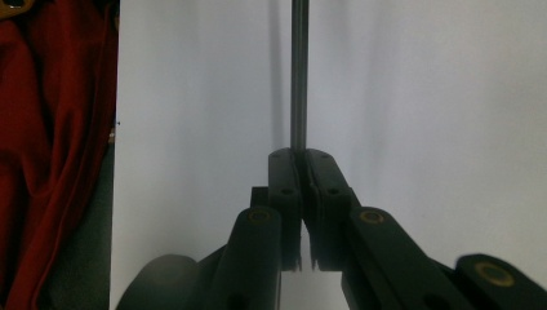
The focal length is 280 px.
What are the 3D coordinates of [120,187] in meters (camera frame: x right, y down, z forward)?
(-0.094, 0.021, 0.172)

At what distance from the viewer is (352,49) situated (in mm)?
154

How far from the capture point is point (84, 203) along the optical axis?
0.774 feet

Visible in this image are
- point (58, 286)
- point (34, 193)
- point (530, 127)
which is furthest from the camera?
point (58, 286)

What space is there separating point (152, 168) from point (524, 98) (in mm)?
205

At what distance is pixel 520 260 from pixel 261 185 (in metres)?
0.138

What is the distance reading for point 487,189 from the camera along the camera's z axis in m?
0.143

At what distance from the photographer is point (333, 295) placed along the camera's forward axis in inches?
6.06

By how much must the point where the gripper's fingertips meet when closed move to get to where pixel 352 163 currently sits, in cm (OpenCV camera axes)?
(3.5, -0.2, 4.1)

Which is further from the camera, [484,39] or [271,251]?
[484,39]

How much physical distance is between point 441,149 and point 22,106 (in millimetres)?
283

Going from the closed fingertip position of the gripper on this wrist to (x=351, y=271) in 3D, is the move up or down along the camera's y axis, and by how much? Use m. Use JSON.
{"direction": "down", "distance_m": 0.022}

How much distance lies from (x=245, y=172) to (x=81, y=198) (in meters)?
0.162

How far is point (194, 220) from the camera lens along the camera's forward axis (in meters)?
0.166

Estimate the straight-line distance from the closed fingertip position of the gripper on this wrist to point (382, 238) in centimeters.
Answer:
5.5

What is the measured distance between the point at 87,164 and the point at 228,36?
163 millimetres

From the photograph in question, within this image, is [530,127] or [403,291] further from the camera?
[530,127]

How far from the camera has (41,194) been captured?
8.23 inches

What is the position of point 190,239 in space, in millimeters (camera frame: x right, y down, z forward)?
(-49, 50, 166)

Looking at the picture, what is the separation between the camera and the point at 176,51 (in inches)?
6.64

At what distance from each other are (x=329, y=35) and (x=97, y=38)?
207 mm

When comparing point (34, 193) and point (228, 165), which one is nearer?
point (228, 165)

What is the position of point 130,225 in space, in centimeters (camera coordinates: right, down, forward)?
(-8.7, 4.4, 17.1)

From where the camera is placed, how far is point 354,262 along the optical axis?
68mm

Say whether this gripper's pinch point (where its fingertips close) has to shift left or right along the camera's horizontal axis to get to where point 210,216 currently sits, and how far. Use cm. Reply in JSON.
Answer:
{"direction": "left", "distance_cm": 4.5}

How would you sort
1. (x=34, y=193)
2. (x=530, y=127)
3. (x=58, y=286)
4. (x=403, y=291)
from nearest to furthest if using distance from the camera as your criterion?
(x=403, y=291), (x=530, y=127), (x=34, y=193), (x=58, y=286)

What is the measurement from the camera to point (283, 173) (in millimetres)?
85
